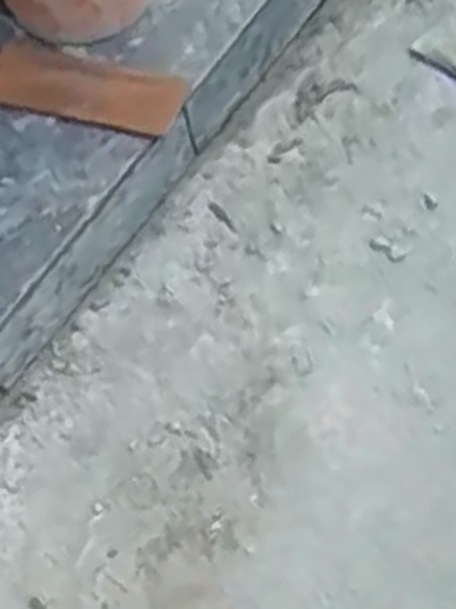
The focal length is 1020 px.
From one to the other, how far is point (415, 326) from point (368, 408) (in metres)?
0.13

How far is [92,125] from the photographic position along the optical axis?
50.90 inches

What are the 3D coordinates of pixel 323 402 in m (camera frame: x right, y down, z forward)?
(0.111, 0.114, 1.173)

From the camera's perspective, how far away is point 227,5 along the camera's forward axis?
4.497ft

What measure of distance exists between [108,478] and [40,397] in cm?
13.6

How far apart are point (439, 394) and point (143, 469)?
354mm

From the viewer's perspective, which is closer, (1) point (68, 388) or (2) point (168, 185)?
(1) point (68, 388)

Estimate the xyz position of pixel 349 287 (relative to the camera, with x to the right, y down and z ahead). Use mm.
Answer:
(147, -19, 1257)

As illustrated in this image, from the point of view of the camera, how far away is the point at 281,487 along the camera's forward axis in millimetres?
1114

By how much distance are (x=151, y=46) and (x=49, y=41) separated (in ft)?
0.42

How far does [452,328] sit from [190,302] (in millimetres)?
319

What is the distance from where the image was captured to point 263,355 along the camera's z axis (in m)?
1.21

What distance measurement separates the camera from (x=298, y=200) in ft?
4.37

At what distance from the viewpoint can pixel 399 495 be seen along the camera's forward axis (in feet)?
3.65

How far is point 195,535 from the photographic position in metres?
1.10

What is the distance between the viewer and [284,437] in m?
1.15

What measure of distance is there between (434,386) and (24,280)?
48.8cm

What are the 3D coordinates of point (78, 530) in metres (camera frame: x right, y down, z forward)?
(-0.167, 0.252, 1.117)

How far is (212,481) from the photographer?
3.703ft

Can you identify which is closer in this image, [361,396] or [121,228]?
[361,396]

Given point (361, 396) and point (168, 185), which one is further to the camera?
point (168, 185)
